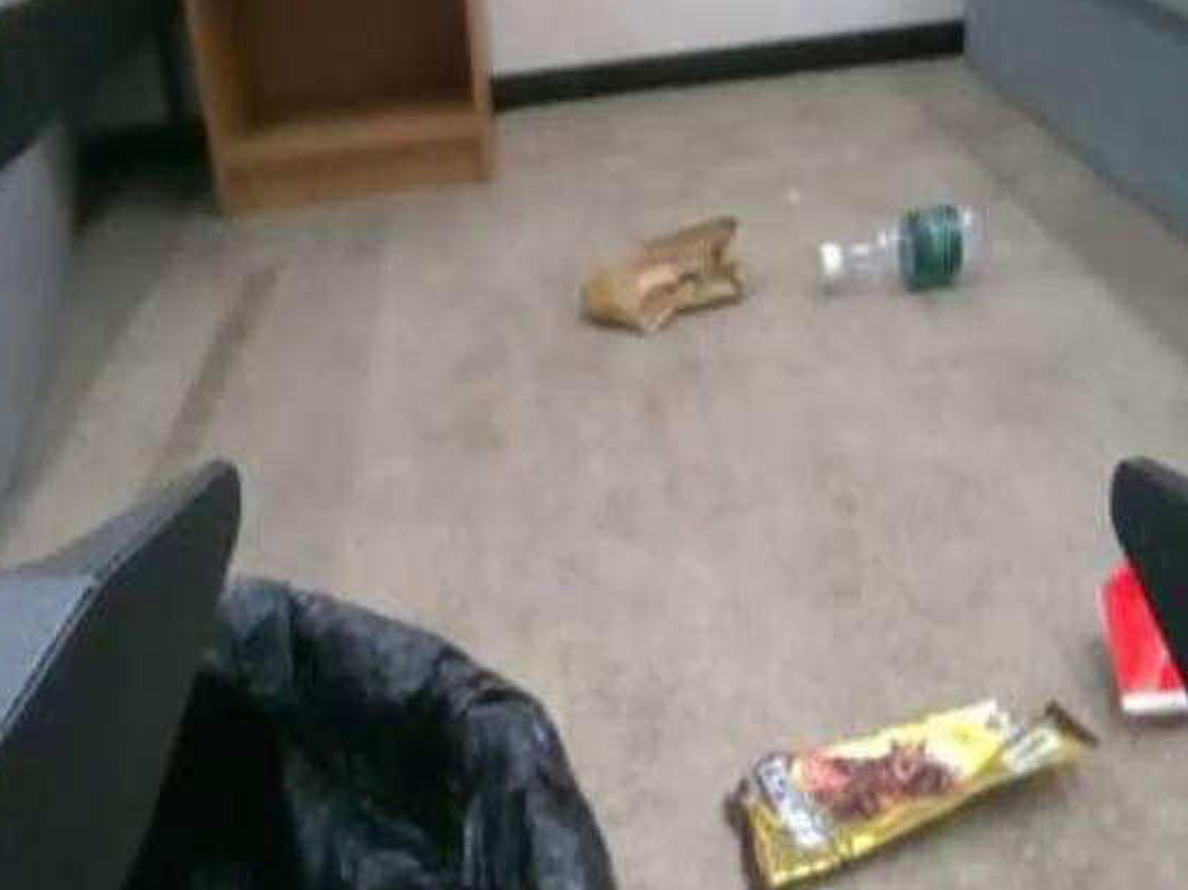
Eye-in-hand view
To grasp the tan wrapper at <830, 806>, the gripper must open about 58 millimetres.
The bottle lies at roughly 1129 millimetres from the camera.
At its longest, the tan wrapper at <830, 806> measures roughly 203 millimetres.
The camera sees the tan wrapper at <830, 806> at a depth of 610 millimetres.
